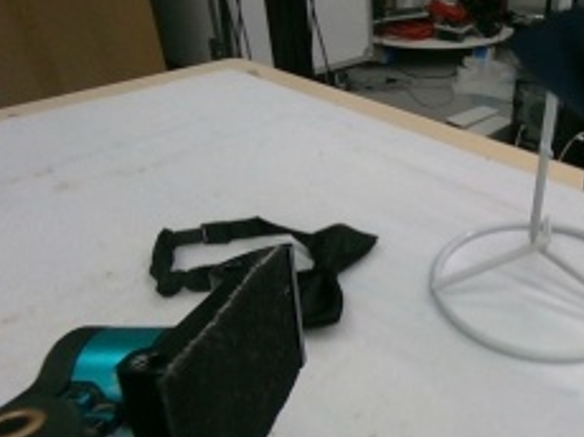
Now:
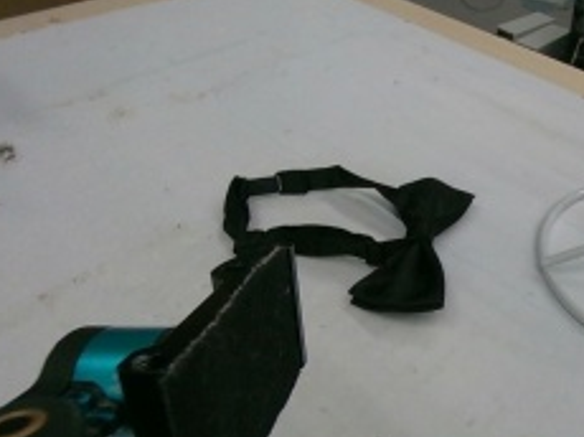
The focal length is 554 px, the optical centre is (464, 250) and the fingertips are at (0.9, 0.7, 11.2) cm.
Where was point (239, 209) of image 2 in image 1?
[165, 255]
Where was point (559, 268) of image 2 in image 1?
[449, 290]
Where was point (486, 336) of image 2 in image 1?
[378, 347]
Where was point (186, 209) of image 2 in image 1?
[117, 260]
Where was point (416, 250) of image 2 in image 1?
[320, 278]
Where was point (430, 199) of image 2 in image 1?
[337, 239]
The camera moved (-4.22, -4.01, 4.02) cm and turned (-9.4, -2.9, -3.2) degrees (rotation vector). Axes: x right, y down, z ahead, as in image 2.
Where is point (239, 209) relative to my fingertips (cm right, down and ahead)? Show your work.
Same point in image 1: (165, 255)
Lens distortion: small
With the camera's turn undone = (165, 255) rotated by (9.4, 2.9, 3.2) degrees = (199, 149)
Shift in y = 149 - 209 = -60 px
Pixels from centre = 149 - 250 = -101 px
Depth = (focal length · move down - pixels from centre · move ahead) / shift = (554 · (-4.01) - (-101) · 4.02) / (-60) = (-2221.54 - (-406.02)) / (-60) = -1815.52 / (-60) = 30.3 cm
Right of the camera = (x - centre x) · depth / focal length = (239 - 464) · 30.3 / 554 = -12.3 cm
Down from the camera = (y - centre y) · depth / focal length = (209 - 250) · 30.3 / 554 = -2.2 cm
Offset = (right, down, depth) - fingertips = (-12.3, -2.2, 30.3) - (0.9, 0.7, 11.2) = (-13.2, -2.9, 19.1) cm
If I closed now, would that point be between the fingertips? no
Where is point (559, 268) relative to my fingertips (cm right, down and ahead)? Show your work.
Same point in image 1: (449, 290)
Lens distortion: small
With the camera's turn undone = (449, 290) rotated by (9.4, 2.9, 3.2) degrees = (477, 199)
Shift in x = 477 - 559 = -82 px
Pixels from centre = 477 - 464 = 13 px
Depth = (focal length · move right - pixels from centre · move ahead) / shift = (554 · (-4.22) - 13 · 4.02) / (-82) = (-2337.88 - 52.26) / (-82) = -2390.14 / (-82) = 29.1 cm
Right of the camera = (x - centre x) · depth / focal length = (559 - 464) · 29.1 / 554 = 5.0 cm
Down from the camera = (y - centre y) · depth / focal length = (268 - 250) · 29.1 / 554 = 0.9 cm
Offset = (right, down, depth) - fingertips = (5.0, 0.9, 29.1) - (0.9, 0.7, 11.2) = (4.1, 0.2, 17.9) cm
If I closed now, would that point be between the fingertips? no
